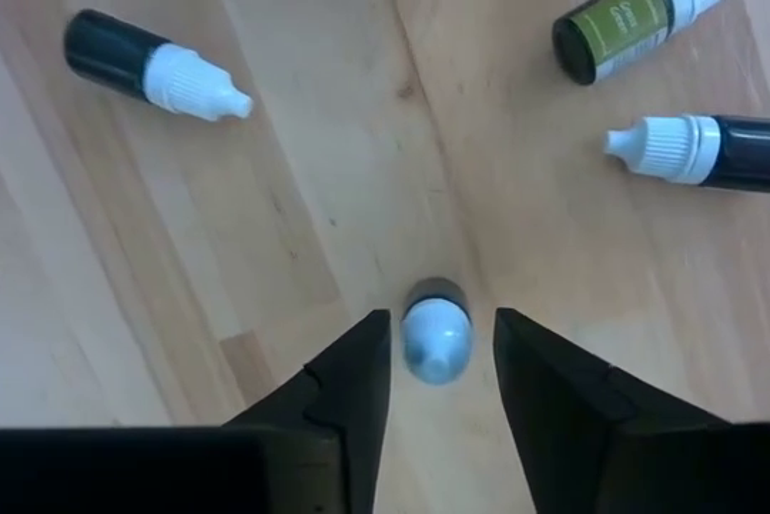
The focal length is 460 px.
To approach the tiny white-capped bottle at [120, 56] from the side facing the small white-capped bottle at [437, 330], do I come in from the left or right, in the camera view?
right

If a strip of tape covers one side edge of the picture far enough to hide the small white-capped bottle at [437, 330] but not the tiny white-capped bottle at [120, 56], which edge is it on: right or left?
right

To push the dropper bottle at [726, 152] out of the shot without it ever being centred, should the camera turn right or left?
left

